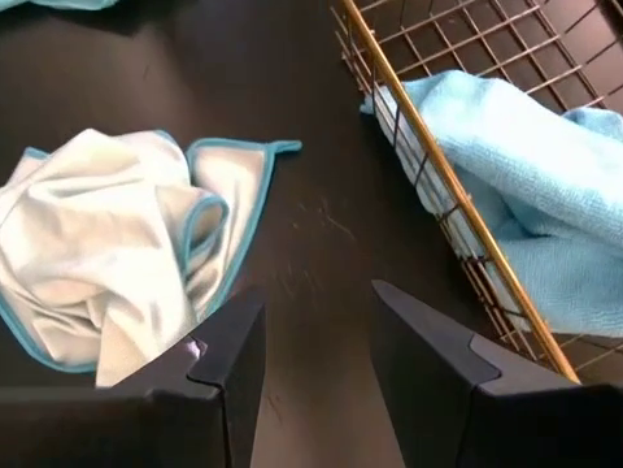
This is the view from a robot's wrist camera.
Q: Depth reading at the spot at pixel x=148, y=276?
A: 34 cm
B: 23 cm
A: B
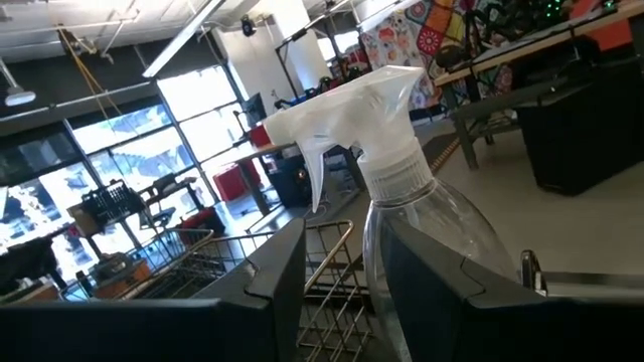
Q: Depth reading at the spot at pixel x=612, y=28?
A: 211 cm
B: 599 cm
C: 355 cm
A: A
